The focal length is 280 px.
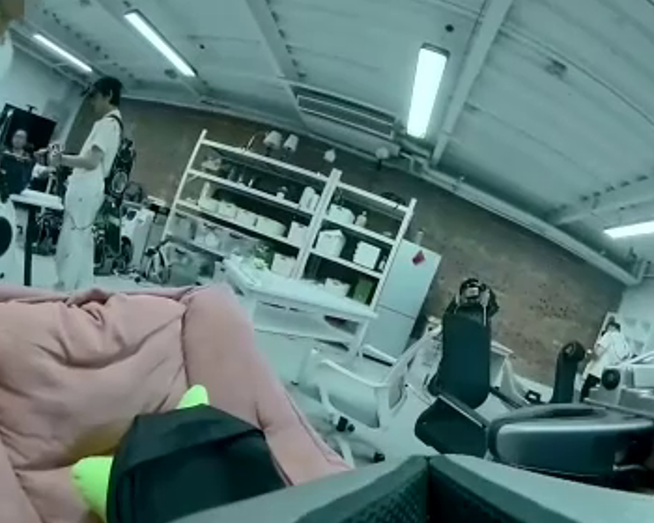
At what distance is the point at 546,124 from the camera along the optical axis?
2.079 meters

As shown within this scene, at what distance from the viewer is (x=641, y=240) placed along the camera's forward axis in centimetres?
237.1

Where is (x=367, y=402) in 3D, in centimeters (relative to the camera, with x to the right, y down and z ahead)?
(15.2, 62.1, 114.5)

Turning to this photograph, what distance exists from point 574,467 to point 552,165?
361.9 centimetres

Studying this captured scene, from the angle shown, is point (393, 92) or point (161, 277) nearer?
point (393, 92)

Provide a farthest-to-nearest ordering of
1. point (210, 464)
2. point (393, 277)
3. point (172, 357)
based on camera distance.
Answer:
point (393, 277)
point (172, 357)
point (210, 464)

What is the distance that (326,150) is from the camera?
3.998m

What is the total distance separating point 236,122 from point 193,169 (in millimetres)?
962

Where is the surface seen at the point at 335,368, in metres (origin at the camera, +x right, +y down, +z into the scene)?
(0.021, 0.471, 1.208)

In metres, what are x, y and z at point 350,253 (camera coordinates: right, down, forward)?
(0.289, -0.111, 3.663)

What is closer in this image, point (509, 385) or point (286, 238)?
point (509, 385)

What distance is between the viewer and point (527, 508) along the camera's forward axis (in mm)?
40

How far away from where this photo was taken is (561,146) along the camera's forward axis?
218.8 cm

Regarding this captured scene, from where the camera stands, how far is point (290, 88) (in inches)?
139.68

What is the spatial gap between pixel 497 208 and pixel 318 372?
3430mm

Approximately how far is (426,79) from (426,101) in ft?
0.923

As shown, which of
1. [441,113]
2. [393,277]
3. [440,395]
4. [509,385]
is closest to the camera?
[440,395]

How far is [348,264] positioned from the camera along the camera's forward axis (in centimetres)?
355.5

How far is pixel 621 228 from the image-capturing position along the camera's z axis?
2.057m

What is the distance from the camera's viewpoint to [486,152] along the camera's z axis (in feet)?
10.059

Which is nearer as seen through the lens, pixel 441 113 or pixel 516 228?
pixel 441 113

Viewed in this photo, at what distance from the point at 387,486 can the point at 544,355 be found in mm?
4800

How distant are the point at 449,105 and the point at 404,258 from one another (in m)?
1.758
